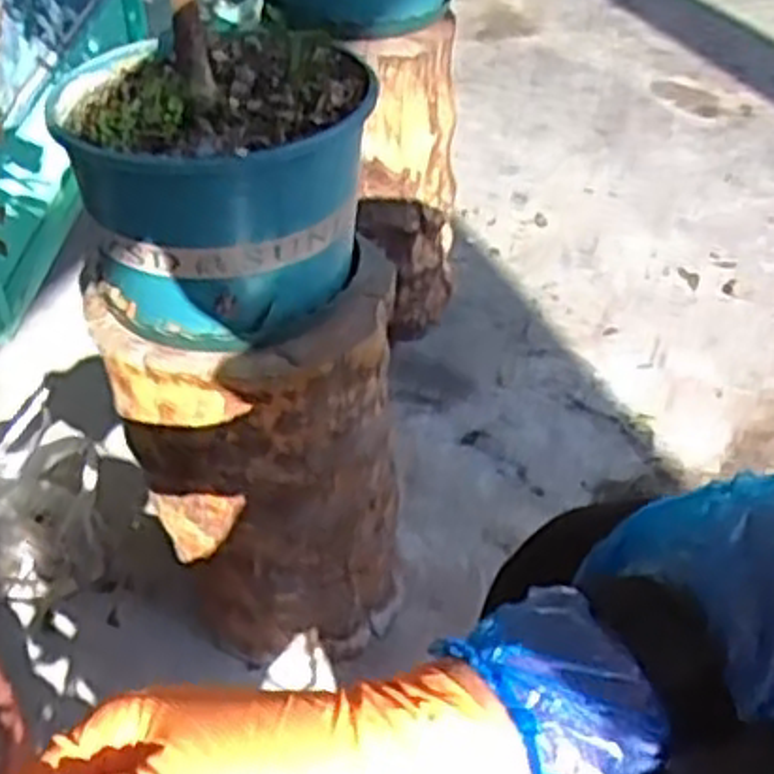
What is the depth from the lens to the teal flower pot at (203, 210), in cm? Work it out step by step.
Edge pixels: (46, 111), (373, 111)
Physical span across the line of sight ≈ 21.6 cm
Span in pixels = 373 - 46 = 327 px
Focal length ≈ 1080 px
Depth = focal length × physical span / span in pixels = 1080 × 21.6 / 327 = 71.3 cm
